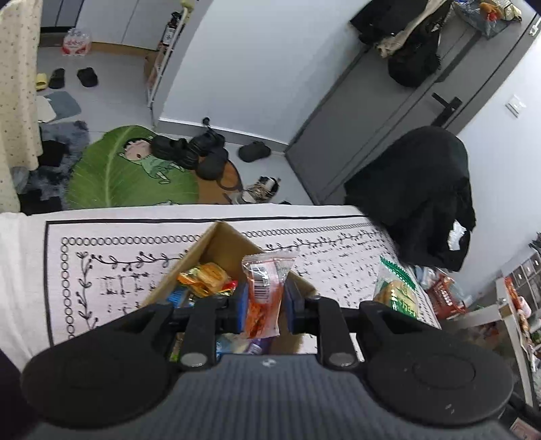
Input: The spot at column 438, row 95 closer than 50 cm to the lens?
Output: Nope.
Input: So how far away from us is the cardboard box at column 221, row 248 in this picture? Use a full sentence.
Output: The z-distance from the camera to the cardboard box at column 221, row 248 is 32.0 cm.
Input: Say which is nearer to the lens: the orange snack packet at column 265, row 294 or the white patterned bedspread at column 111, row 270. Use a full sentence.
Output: Of the white patterned bedspread at column 111, row 270 and the orange snack packet at column 265, row 294, the one nearer the lens is the orange snack packet.
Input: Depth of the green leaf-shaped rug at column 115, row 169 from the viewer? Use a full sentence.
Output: The camera sees the green leaf-shaped rug at column 115, row 169 at a depth of 88.2 cm.
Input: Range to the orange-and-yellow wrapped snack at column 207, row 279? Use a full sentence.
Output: The z-distance from the camera to the orange-and-yellow wrapped snack at column 207, row 279 is 26.8 cm.
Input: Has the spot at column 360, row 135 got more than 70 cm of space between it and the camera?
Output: Yep.
